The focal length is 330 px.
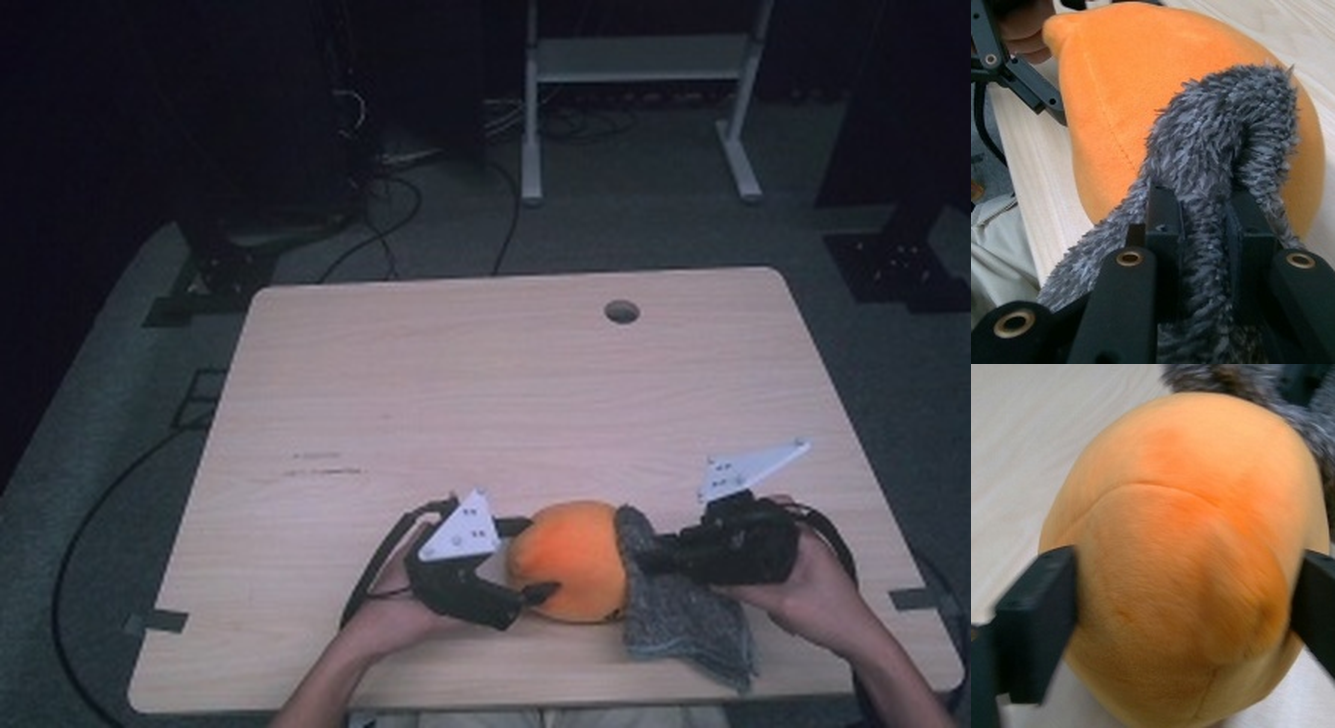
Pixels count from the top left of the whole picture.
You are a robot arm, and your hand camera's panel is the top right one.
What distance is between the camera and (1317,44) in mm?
239

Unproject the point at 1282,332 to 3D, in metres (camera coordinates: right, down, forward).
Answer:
(0.026, 0.030, 0.065)

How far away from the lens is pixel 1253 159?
0.335 ft

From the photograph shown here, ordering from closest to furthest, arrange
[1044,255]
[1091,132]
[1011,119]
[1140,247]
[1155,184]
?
[1140,247]
[1155,184]
[1091,132]
[1044,255]
[1011,119]

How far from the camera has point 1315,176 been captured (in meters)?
0.138

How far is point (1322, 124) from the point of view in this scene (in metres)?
0.206

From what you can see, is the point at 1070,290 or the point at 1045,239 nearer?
the point at 1070,290

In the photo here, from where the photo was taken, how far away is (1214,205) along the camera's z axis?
9.0 cm

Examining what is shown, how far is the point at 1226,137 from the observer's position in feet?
0.313

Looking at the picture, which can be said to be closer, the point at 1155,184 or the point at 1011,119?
the point at 1155,184

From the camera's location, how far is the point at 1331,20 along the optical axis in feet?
0.810

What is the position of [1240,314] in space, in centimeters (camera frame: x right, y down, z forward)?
(2.1, 3.1, 7.7)

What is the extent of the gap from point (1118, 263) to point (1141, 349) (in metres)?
0.022

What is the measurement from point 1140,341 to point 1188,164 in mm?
54

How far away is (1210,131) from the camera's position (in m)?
0.095

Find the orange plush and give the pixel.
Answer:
[1145,84]

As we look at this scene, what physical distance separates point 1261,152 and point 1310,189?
4.7 centimetres
